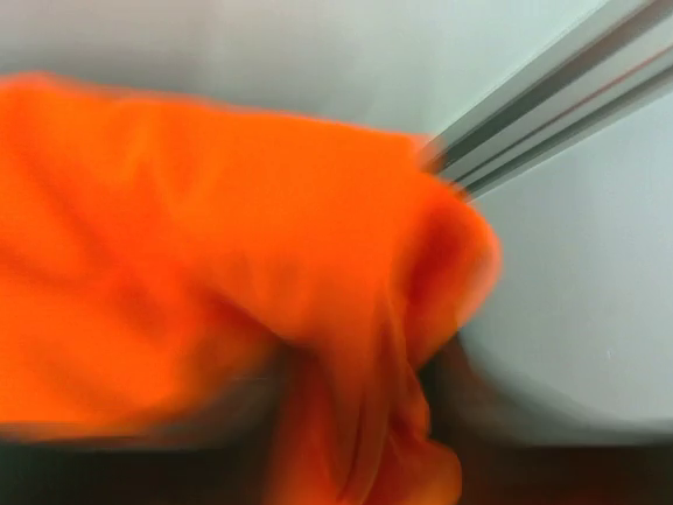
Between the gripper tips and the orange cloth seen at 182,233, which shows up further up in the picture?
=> The orange cloth seen at 182,233 is further up in the picture.
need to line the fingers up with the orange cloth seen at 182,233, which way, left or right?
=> Left for the orange cloth seen at 182,233.
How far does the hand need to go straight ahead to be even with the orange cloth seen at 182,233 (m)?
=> I'd say 0.011 metres.
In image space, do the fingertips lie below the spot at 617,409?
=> No.
